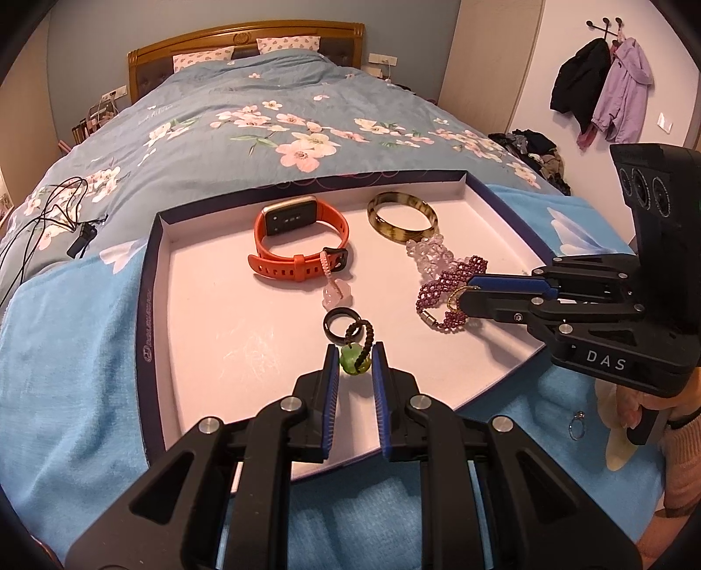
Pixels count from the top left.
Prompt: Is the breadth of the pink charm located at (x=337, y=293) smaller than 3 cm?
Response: yes

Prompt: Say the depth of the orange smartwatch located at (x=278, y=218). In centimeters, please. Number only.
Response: 18.4

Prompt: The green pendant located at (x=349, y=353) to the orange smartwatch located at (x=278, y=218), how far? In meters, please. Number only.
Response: 0.111

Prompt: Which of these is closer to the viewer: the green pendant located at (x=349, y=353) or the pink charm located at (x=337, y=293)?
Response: green pendant

